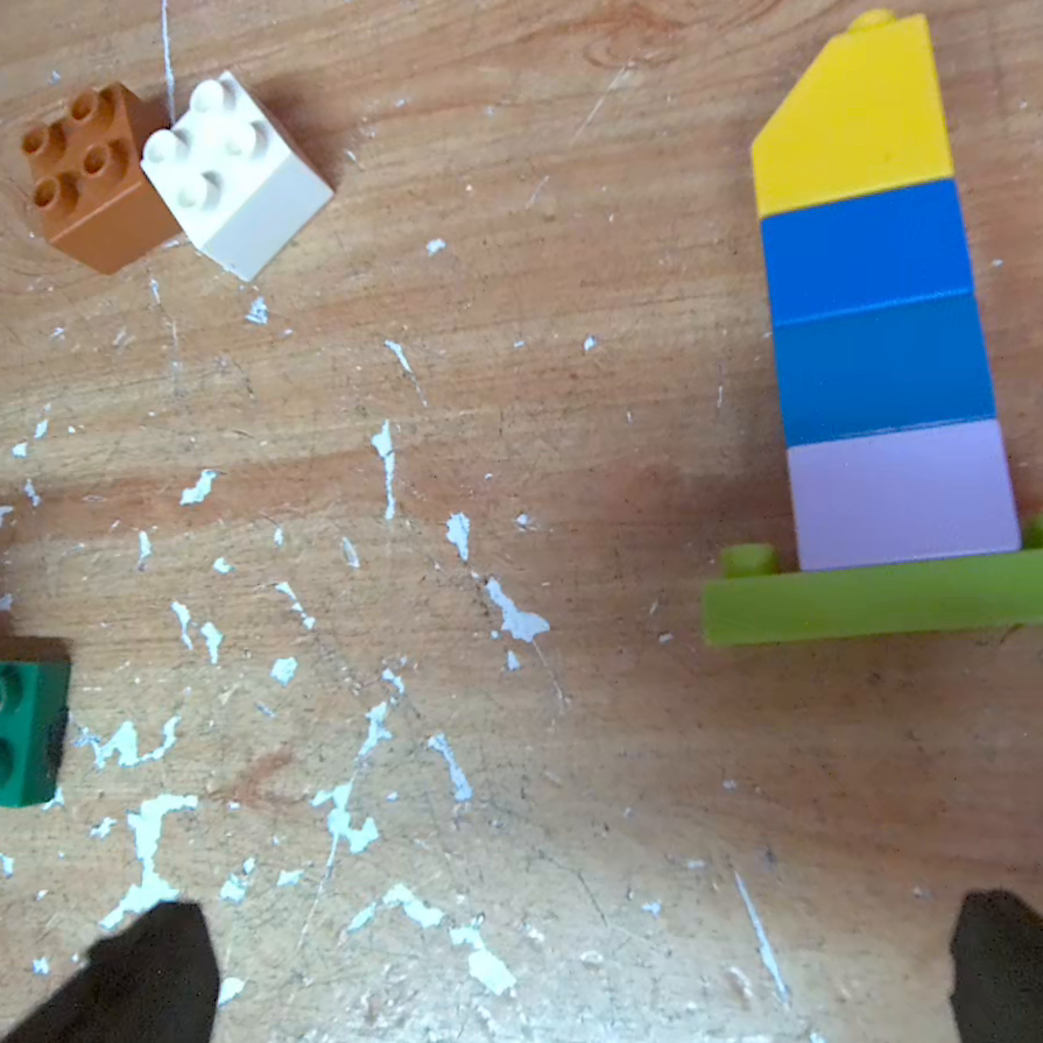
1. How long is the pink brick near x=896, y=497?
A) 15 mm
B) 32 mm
B)
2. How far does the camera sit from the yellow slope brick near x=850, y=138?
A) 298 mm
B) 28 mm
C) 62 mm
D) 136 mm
D)
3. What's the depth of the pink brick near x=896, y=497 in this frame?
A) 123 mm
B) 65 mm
A)
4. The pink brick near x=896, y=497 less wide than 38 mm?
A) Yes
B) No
A)
